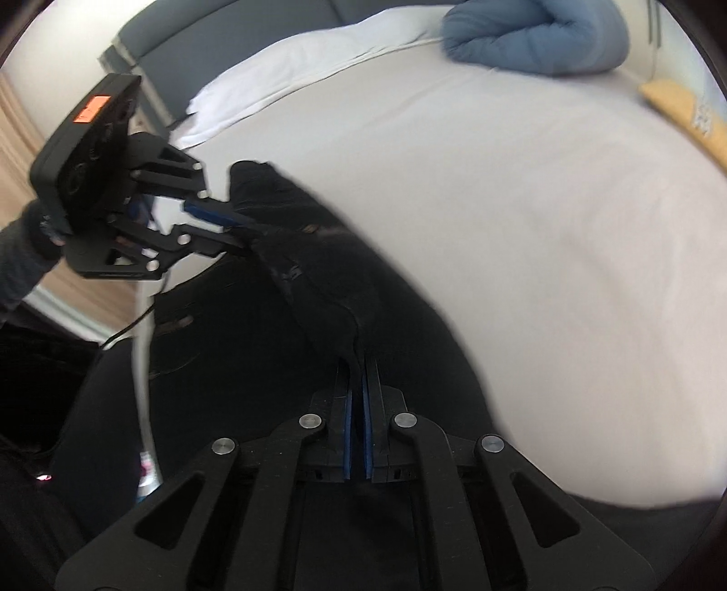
Question: i need the depth for the point at 297,127
I need it in centimetres. Round it. Digits only.
Answer: 44

Question: Quick check: how far is the point at 514,460 from the point at 297,127 (centimetres)? Round it. Digits only.
Answer: 54

Question: the depth at the point at 466,294 (centimetres)? Round it. Digits only.
Answer: 21

Question: Between the point at 243,234 and the point at 482,383, how far is it (centimetres)? Round it. Digits only.
Answer: 20

